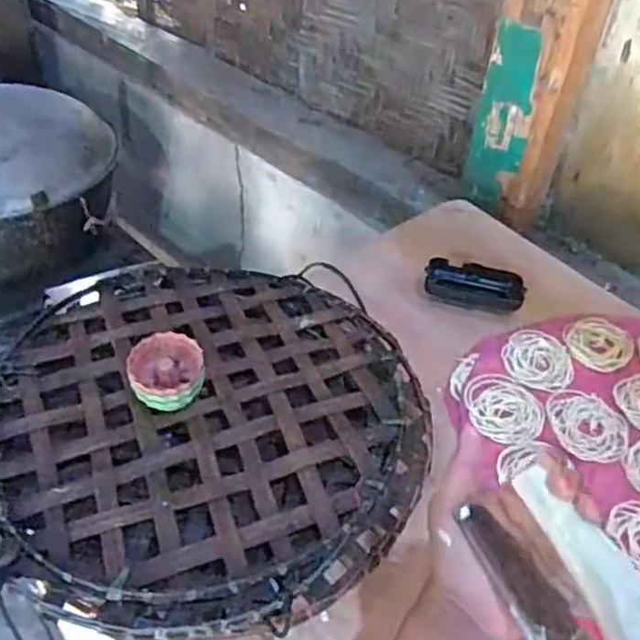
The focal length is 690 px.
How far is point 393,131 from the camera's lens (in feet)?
3.973

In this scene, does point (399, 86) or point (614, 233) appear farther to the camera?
point (399, 86)

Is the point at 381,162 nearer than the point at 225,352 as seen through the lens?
No

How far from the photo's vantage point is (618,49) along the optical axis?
836mm

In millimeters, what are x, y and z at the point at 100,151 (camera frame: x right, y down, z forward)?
(-399, -305, 1267)

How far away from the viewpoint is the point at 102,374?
624 mm

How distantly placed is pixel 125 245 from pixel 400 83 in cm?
83.1

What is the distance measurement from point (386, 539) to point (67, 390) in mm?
309

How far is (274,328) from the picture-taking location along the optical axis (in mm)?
681

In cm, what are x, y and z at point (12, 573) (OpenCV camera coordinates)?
(-23.1, 19.0, 50.7)

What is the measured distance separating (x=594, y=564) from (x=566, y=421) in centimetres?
33.6

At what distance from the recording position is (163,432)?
1.909 ft

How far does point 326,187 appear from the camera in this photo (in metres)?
1.208

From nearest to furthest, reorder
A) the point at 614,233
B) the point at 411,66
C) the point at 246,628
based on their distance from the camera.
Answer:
the point at 246,628 → the point at 614,233 → the point at 411,66

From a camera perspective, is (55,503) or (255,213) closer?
(55,503)

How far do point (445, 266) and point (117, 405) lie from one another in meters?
0.391

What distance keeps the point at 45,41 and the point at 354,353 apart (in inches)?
53.05

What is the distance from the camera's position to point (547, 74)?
33.29 inches

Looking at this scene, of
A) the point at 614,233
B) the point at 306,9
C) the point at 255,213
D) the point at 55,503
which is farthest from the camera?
the point at 255,213

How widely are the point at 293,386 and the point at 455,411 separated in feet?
0.541

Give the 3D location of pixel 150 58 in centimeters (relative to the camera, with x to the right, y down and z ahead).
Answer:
(-35.0, -53.8, 144.9)

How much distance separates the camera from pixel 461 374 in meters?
0.697

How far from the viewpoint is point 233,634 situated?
48.6 cm
